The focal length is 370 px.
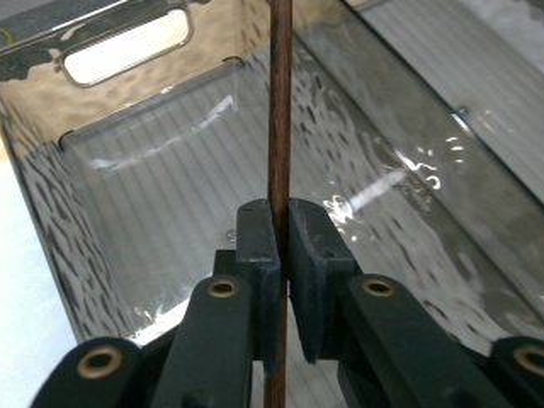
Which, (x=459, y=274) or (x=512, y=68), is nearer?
(x=459, y=274)

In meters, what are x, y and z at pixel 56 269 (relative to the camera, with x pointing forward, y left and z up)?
(0.143, 0.087, -0.026)

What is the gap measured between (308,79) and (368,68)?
0.036 metres

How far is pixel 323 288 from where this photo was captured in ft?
0.240

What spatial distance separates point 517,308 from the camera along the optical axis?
0.478 feet

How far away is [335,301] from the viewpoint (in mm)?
74

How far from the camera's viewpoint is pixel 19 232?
22.3 centimetres

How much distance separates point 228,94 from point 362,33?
0.347 feet

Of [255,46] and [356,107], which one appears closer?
[356,107]

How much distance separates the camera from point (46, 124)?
23.4 cm

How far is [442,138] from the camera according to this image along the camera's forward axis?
0.187 meters

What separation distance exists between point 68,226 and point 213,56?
0.527 ft

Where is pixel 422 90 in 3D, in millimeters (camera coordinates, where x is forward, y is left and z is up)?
(184, -73, 55)

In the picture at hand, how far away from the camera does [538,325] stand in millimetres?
135

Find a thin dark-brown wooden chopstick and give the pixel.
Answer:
(279, 109)

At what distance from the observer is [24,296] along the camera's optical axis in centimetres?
20.7

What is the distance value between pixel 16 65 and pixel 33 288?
0.420ft
